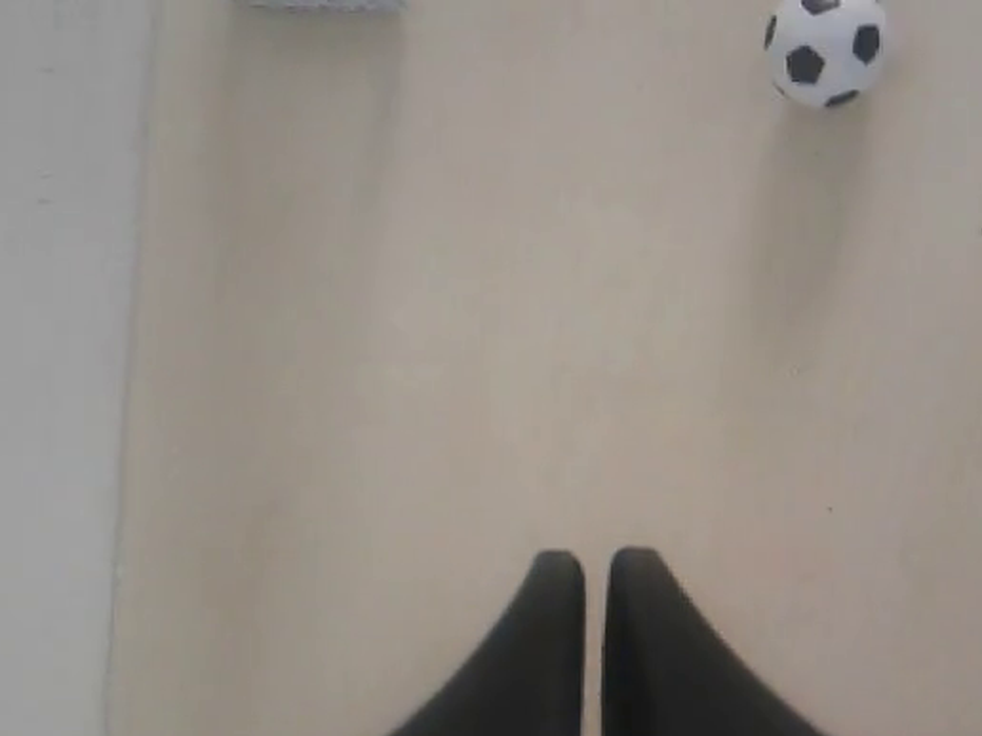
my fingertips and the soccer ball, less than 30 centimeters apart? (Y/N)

Y

